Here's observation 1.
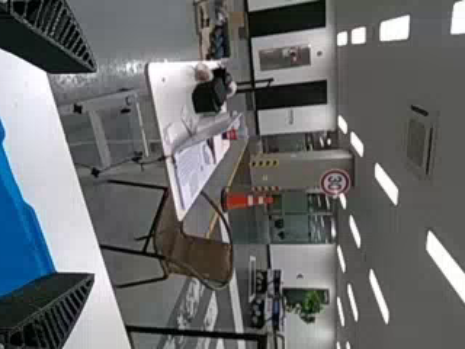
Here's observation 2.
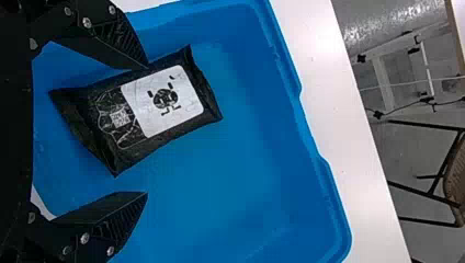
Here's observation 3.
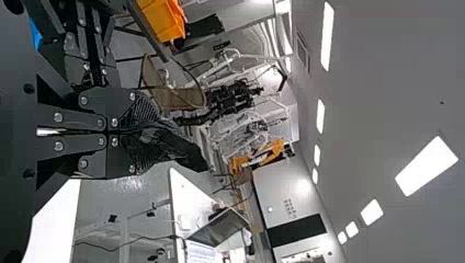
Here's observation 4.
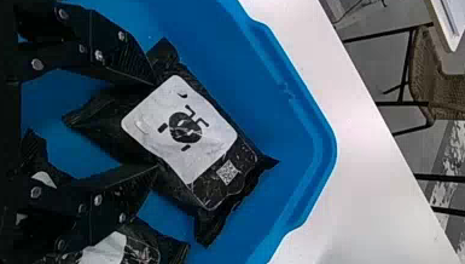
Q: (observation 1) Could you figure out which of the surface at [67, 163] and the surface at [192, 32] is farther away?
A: The surface at [192, 32].
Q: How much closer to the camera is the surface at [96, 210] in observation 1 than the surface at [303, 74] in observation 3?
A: 4.36 m.
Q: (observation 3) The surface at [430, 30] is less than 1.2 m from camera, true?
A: Nope.
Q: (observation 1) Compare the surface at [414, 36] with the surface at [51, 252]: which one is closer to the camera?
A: The surface at [51, 252].
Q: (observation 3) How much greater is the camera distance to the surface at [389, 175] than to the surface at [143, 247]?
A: 1.66 m.
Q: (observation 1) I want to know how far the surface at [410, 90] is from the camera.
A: 4.32 m.
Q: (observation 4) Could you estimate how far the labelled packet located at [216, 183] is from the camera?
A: 0.19 m.
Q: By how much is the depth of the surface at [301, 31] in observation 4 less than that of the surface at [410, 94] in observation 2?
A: 1.46 m.
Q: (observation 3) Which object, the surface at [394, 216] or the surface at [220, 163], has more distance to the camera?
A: The surface at [220, 163].
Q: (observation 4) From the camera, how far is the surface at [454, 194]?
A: 2.50 m.
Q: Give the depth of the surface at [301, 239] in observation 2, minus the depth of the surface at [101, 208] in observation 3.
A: -1.33 m.
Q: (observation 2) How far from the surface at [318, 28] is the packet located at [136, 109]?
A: 0.30 m.
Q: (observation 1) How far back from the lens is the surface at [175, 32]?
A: 3.37 m.
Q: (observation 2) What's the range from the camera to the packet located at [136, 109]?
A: 0.23 m.
